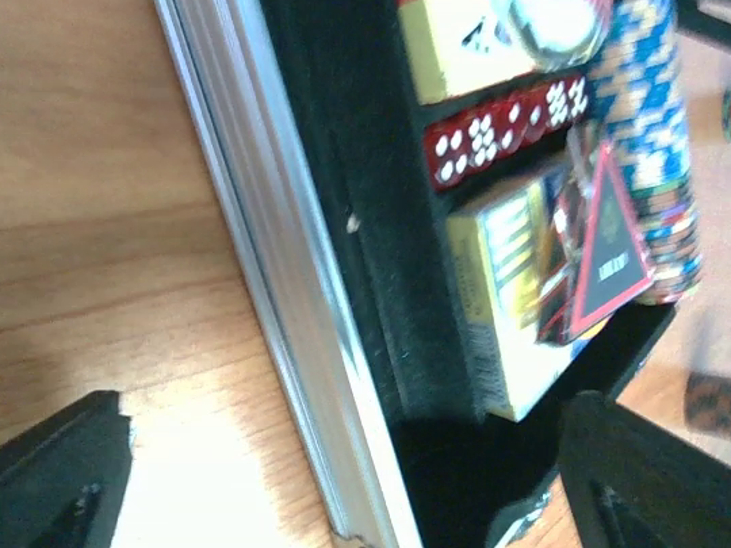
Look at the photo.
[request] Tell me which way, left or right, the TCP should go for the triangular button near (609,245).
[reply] Right
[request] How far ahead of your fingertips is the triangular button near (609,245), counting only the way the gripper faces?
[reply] 7.7 centimetres
